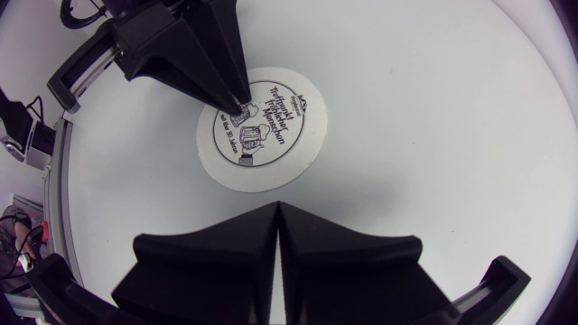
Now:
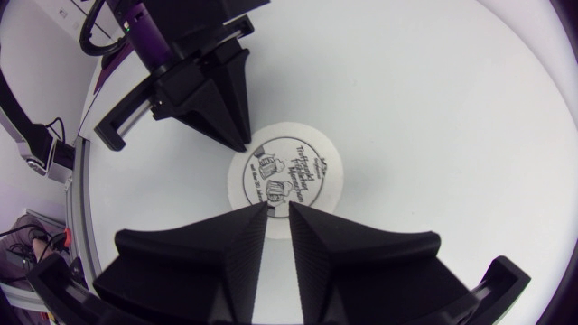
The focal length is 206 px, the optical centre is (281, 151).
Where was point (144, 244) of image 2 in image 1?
on the gripper
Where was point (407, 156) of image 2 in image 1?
[449, 162]
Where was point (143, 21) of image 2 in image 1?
out of view
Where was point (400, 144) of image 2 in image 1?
[442, 147]
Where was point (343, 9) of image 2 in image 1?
out of view
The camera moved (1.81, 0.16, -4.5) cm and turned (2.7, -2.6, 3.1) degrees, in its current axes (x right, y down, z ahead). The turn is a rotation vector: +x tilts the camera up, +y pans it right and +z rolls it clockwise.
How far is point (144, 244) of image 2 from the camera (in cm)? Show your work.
Same point in image 1: it moves with the camera, so can't triangulate
Depth ≈ 4.5 cm
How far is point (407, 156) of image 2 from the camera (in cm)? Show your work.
Same point in image 1: (449, 162)
Lens distortion: too large to triangulate
Depth ≈ 14.7 cm
